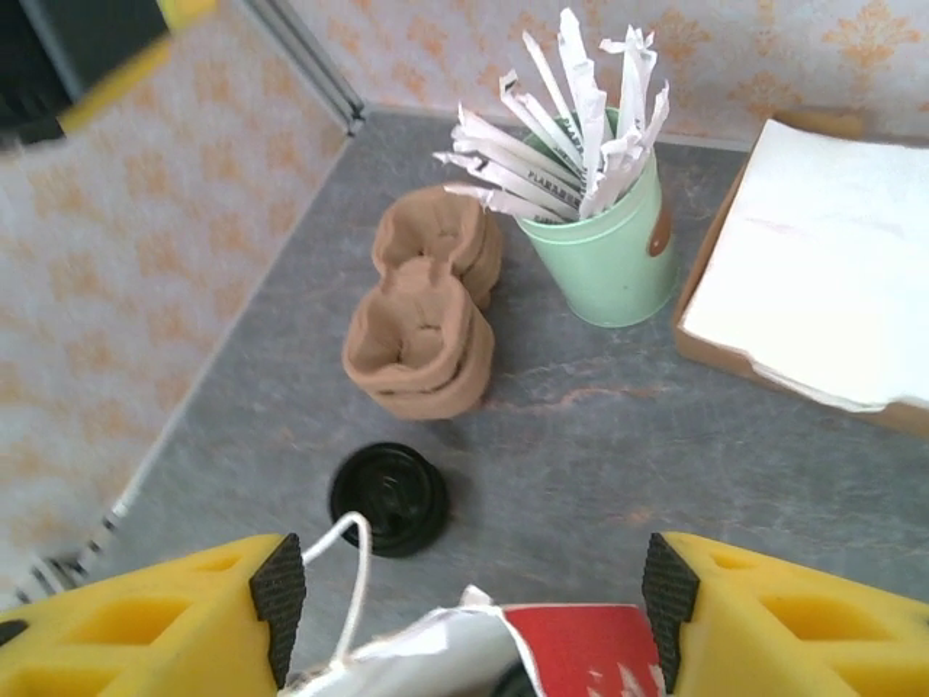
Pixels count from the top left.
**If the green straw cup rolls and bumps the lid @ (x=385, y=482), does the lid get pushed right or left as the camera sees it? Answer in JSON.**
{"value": "left"}

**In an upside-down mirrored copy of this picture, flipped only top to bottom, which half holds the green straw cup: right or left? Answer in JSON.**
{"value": "right"}

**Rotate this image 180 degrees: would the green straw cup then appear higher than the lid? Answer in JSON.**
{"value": "no"}

